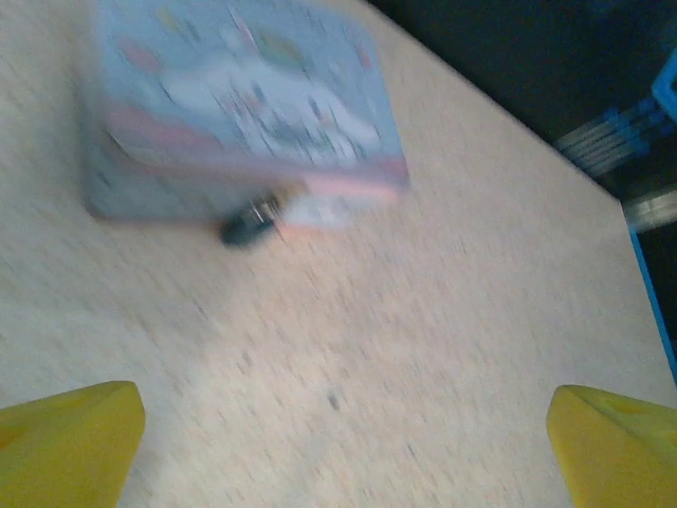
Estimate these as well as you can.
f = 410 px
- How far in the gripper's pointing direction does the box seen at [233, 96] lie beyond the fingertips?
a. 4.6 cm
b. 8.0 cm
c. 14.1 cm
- c
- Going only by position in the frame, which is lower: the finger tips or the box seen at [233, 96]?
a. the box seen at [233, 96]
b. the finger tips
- b
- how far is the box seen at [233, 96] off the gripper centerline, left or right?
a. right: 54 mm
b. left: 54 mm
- b
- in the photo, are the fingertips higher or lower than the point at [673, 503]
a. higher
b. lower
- a
